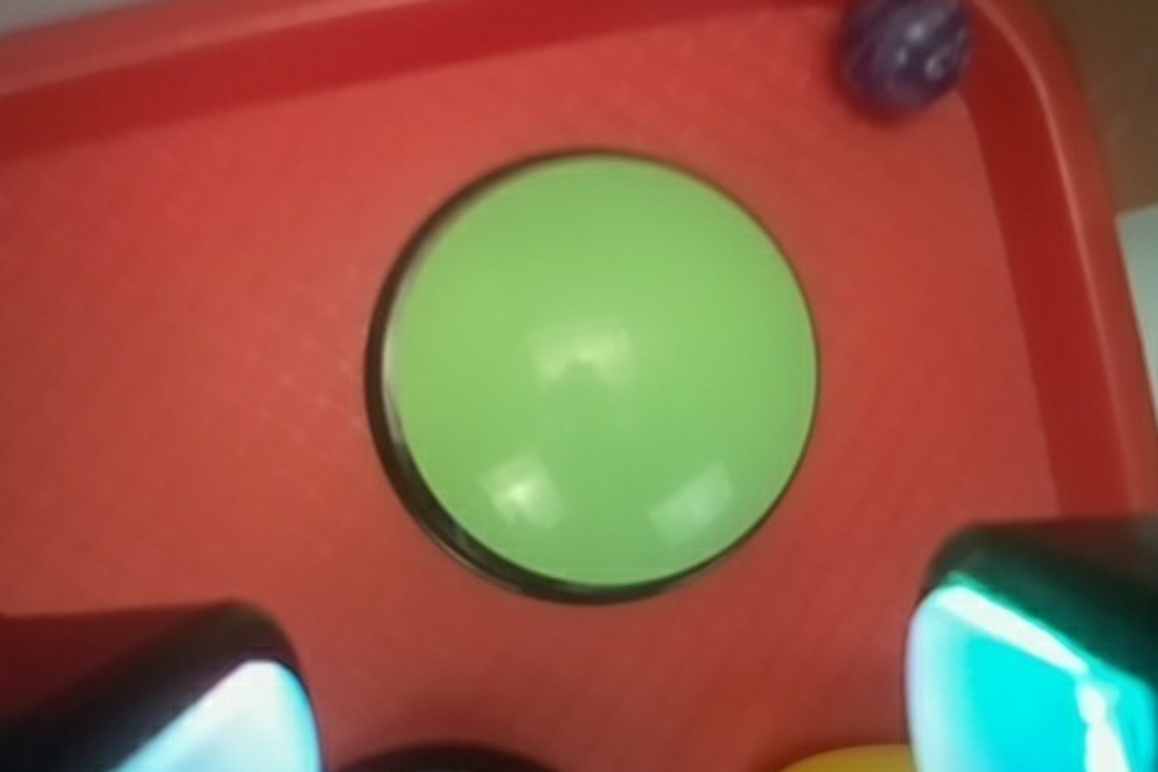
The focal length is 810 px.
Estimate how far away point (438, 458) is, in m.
0.127
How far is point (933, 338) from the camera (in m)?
0.172
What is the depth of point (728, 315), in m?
0.132
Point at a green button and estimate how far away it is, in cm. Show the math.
Position in the image: (596, 372)
Opposite edges: (601, 156), (601, 598)
Apparent size = 598 - 156 = 442 px
Real size: about 7.3 cm
Depth = focal length * real size / apparent size = 810 * 7.3 / 442 = 13.4 cm
